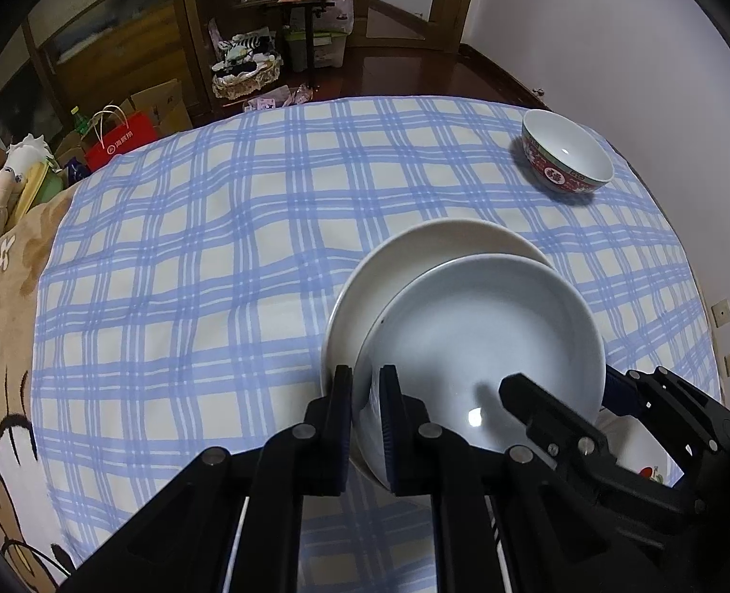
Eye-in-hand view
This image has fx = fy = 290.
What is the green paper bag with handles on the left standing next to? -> The paper bag with handles is red, not green, and it stands next to a brown cardboard box.
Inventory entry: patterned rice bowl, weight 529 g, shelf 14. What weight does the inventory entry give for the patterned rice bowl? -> The entry gives its weight as 529 g.
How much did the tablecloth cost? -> The photo can't tell me what the tablecloth cost.
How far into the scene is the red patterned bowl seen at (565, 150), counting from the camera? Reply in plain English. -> About 251 millimetres from the camera.
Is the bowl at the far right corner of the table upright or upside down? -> Upright
